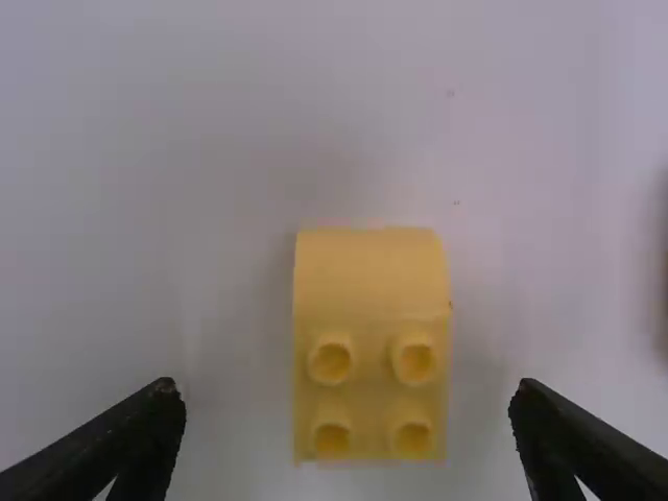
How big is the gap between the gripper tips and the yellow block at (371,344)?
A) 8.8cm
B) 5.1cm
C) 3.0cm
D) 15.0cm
C

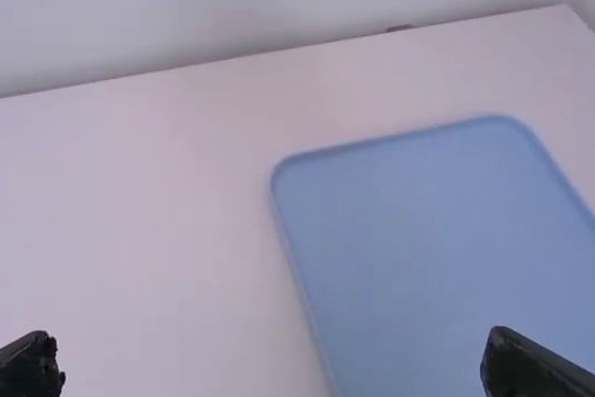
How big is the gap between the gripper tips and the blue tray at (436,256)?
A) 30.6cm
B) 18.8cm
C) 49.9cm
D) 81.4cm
A

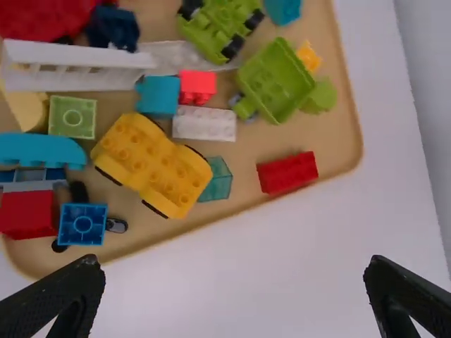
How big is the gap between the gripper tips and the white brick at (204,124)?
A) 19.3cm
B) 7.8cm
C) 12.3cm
A

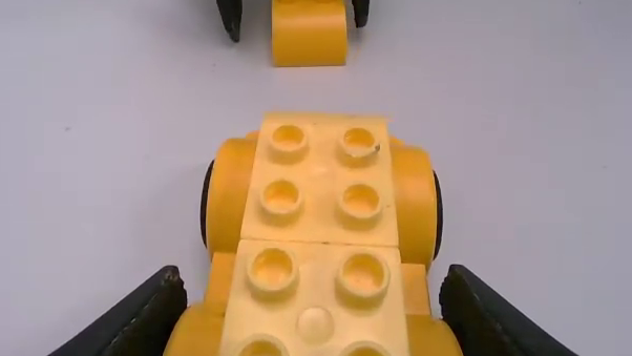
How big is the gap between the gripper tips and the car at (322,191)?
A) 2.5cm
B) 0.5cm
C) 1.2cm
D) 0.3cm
A

